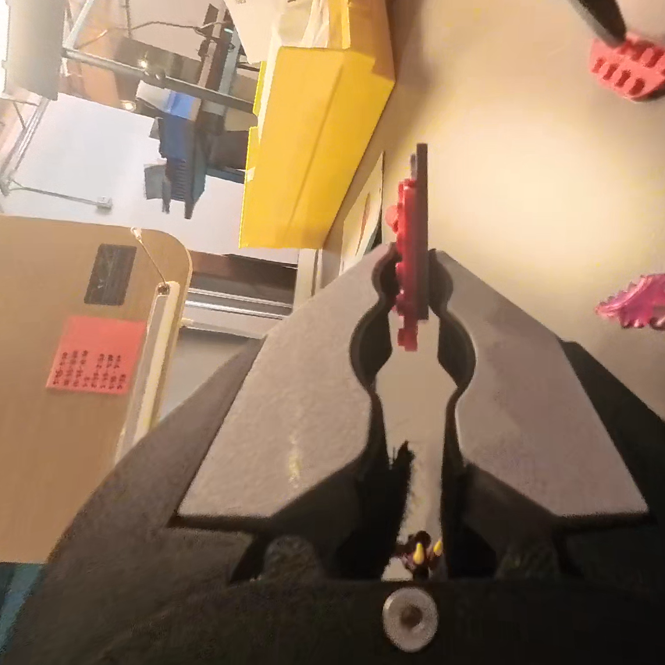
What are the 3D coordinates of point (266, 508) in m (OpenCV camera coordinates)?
(-0.008, 0.024, 0.069)

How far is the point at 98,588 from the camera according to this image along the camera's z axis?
65mm

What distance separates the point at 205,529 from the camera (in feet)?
0.225

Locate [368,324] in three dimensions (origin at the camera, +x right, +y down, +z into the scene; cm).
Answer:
(0.9, -0.2, 10.1)

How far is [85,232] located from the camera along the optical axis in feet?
1.906

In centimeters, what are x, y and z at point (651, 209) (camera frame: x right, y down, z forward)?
(8.9, -3.5, 11.4)

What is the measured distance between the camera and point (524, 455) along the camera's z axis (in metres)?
0.070

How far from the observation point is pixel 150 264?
56.8 cm

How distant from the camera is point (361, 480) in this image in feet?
0.236

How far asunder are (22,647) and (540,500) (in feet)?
0.207

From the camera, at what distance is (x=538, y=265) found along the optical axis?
16.2 cm

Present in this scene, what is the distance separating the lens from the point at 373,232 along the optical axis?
0.367 m

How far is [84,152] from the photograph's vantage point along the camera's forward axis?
532.2 centimetres
